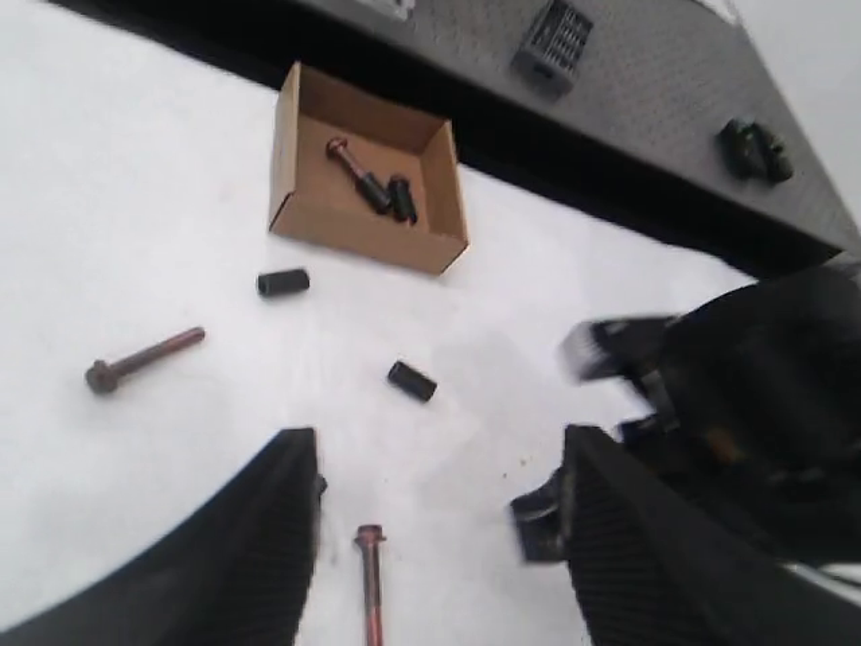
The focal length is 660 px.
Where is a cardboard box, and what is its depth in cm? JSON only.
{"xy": [351, 224], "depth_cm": 49.0}
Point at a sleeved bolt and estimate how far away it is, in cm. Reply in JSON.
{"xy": [361, 176], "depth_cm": 55.8}
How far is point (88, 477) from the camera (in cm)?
35.0
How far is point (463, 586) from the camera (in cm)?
42.2
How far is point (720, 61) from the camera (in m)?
1.07
